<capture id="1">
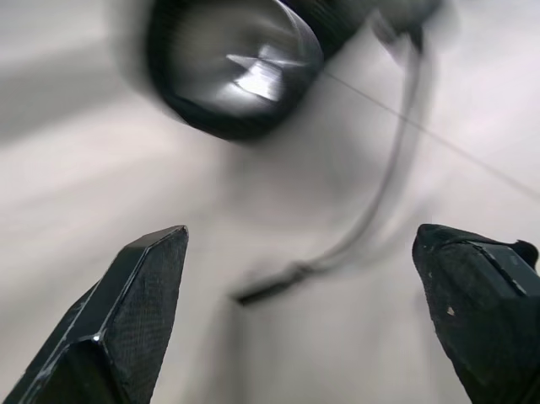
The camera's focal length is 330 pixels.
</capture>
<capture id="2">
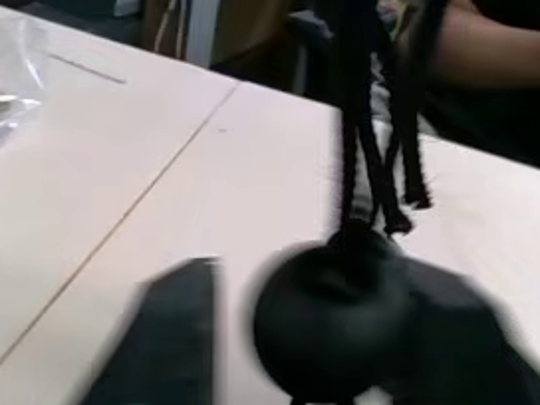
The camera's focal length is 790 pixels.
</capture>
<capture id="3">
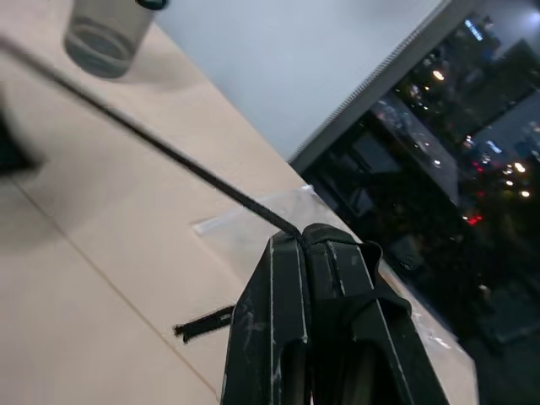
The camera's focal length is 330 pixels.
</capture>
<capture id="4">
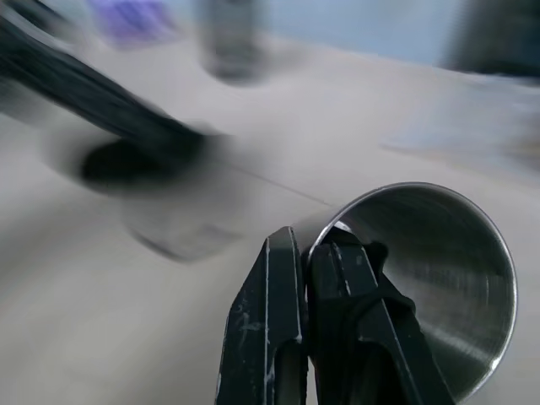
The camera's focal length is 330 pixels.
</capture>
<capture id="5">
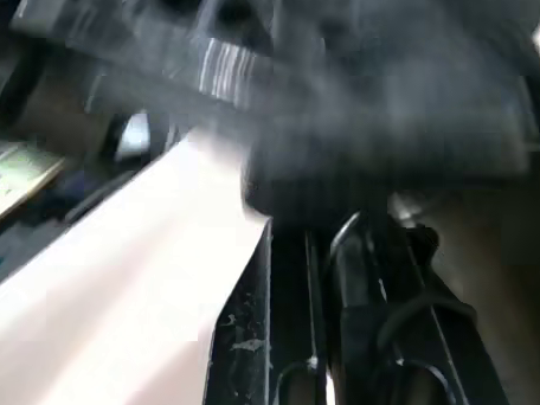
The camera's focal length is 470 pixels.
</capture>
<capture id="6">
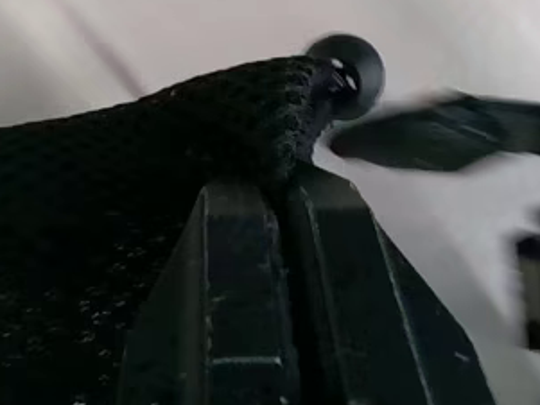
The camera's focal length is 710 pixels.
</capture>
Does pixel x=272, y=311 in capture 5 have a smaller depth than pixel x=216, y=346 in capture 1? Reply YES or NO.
YES.
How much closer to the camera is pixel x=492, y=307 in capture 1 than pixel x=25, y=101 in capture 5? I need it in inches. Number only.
0.9
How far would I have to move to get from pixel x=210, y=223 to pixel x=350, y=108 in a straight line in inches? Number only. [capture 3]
20.6
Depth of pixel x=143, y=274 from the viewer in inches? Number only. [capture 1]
2.8
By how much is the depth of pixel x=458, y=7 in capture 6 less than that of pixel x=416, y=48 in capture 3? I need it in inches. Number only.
15.9
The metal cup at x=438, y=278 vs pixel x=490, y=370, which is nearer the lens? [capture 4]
pixel x=490, y=370
